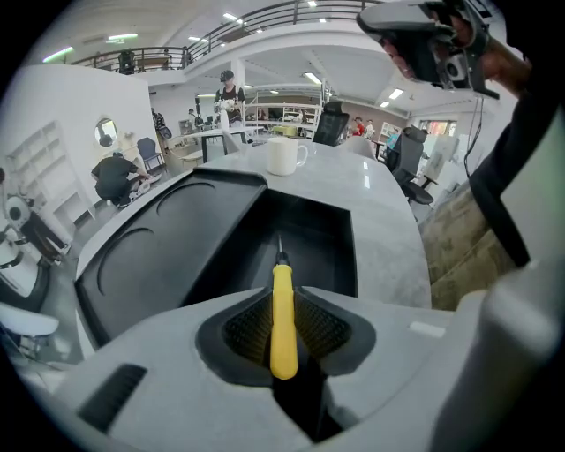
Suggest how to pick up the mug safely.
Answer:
Grip it gently and keep it upright.
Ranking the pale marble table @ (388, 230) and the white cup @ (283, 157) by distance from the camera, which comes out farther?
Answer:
The white cup.
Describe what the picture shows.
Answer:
A gripper holds a yellow-handled screwdriver over an open black box on a pale table with a white mug, in a large indoor workspace with people and chairs in the background.
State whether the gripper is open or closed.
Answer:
The gripper is closed around a tool with a yellow handle.
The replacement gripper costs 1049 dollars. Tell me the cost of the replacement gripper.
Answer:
1049 dollars
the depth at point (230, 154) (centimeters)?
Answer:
51.5 cm.
